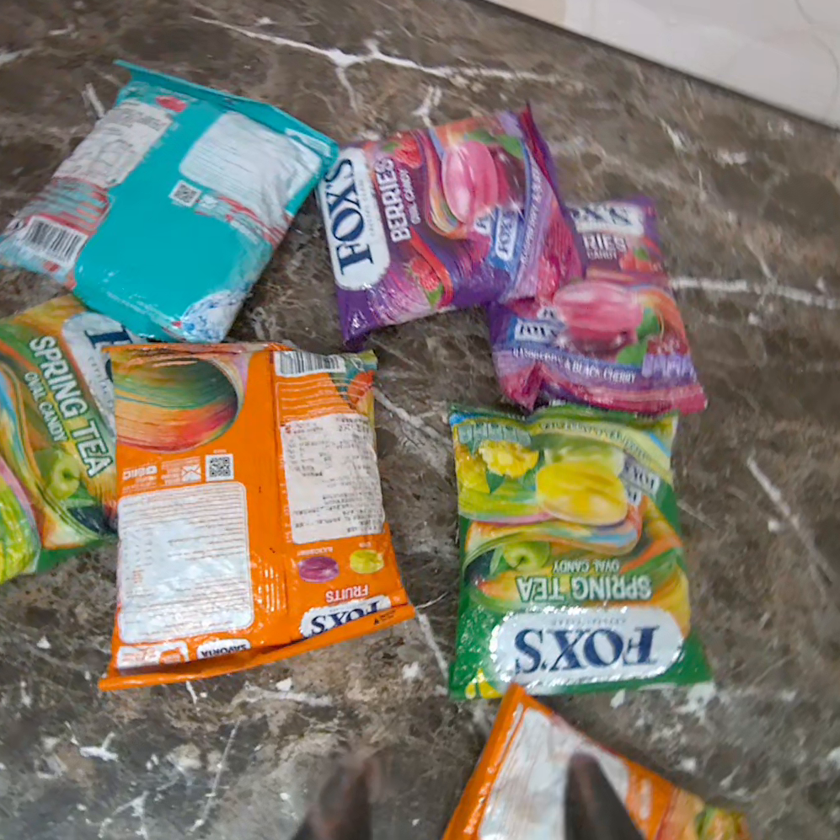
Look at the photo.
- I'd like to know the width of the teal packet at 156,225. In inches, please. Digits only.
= 4.5
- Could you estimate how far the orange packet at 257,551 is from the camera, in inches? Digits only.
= 10.0
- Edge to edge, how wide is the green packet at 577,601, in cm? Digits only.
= 12.1
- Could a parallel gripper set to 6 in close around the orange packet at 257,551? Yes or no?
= yes
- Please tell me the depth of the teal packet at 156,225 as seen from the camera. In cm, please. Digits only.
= 29.5
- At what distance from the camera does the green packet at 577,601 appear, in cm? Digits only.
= 28.4
